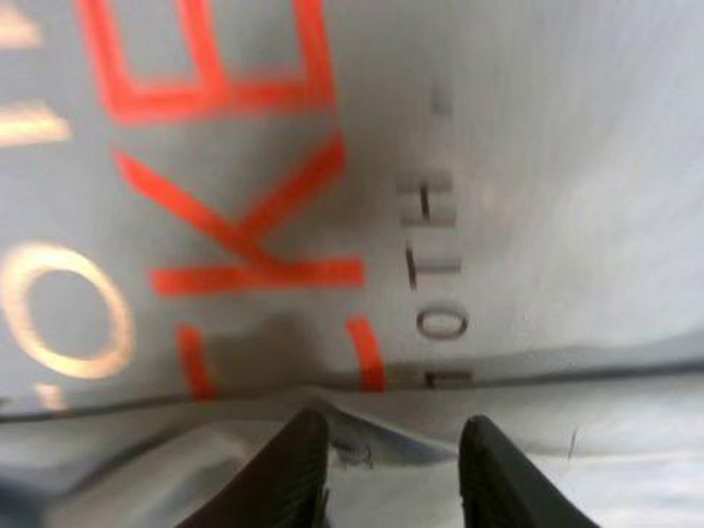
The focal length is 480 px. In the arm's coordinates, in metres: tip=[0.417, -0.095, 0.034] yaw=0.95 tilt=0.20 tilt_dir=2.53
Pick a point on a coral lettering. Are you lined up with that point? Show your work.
Coral lettering: at (207, 220)
Going straight down, the gripper lands at: (394, 350)
Gap right in the picture ≈ -0.049 m
Gap up in the picture ≈ 0.036 m
Picture right, in the arm's axes = (cos(yaw), sin(yaw)) = (cos(0.95), sin(0.95)) = (0.582, 0.813)
Picture up, in the arm's axes = (-sin(yaw), cos(yaw)) = (-0.813, 0.582)
Move = gap right · picture right + gap up · picture up = -0.049 · (0.582, 0.813) + 0.036 · (-0.813, 0.582) = (-0.058, -0.019) m
Target = tip + move = (0.417, -0.095) + (-0.058, -0.019) = (0.359, -0.114) m
Length of the move = √((-0.058)² + (-0.019)²) = 0.061 m
Lined up (within 0.02 m)? 0.061 ≥ 0.02, so no
